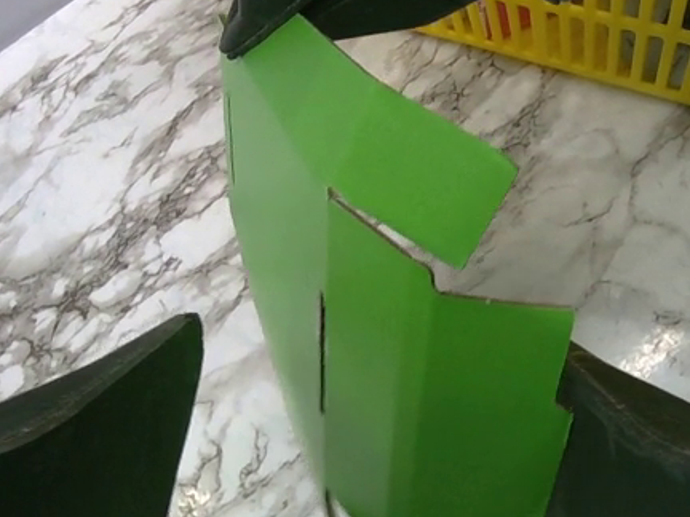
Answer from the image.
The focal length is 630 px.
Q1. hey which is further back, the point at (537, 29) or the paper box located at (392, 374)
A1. the point at (537, 29)

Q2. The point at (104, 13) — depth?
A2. ~58.9 cm

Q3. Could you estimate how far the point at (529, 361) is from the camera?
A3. ~10.7 cm

